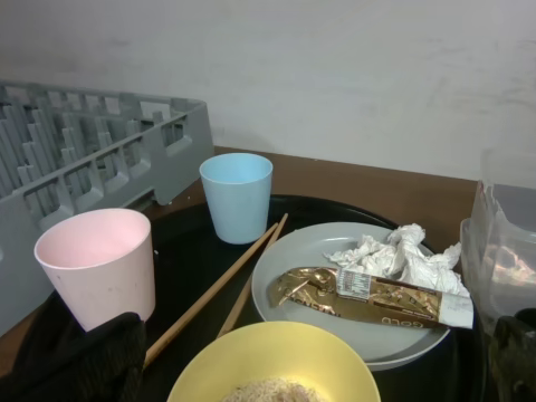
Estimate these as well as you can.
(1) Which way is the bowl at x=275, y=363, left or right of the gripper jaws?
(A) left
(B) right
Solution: A
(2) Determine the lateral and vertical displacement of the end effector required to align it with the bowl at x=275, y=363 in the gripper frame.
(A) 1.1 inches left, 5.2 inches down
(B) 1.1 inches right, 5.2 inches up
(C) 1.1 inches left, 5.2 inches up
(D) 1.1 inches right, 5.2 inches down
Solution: A
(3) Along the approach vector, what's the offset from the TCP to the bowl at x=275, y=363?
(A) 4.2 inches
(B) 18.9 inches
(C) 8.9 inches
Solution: A
